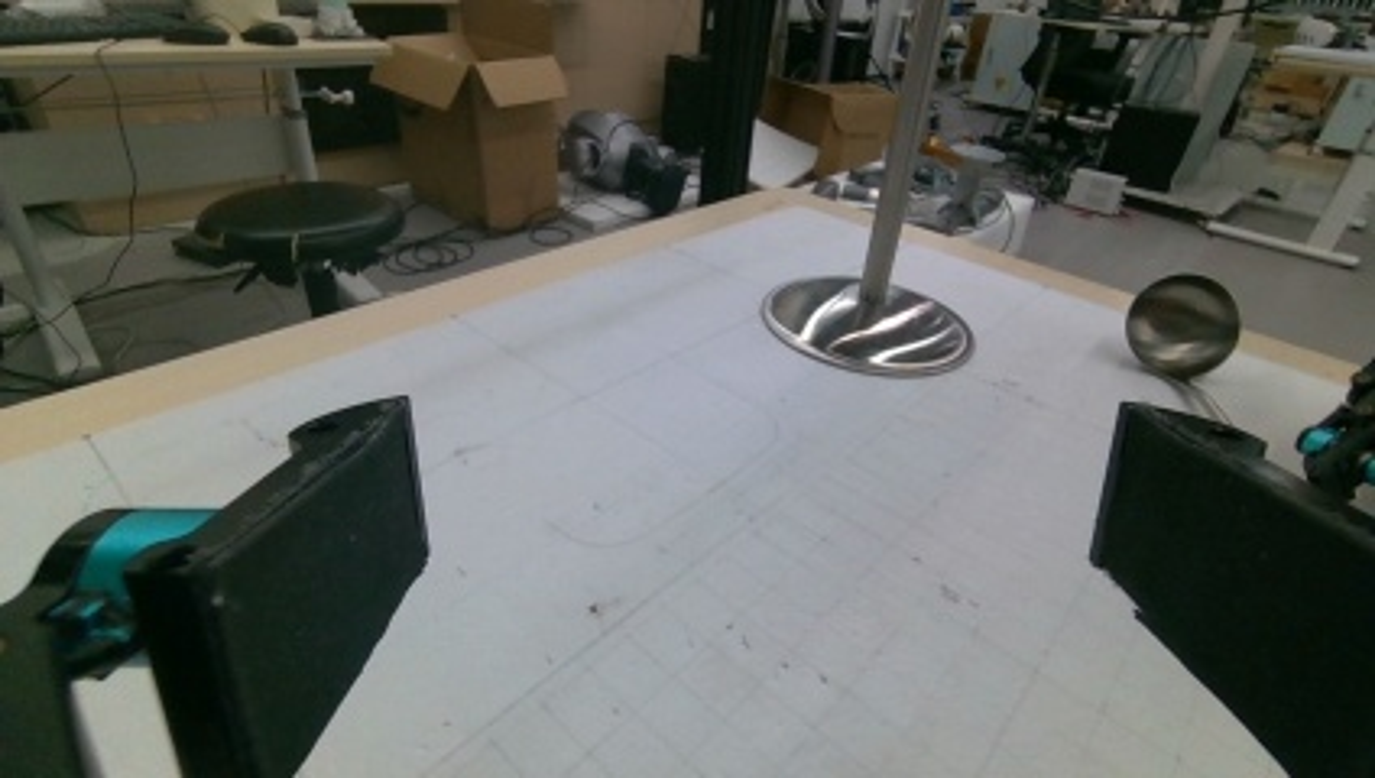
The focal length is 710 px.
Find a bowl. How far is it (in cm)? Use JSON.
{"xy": [1182, 322], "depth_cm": 47.8}
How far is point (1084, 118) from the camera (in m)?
3.539
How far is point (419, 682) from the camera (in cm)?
24.0
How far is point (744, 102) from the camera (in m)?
1.654
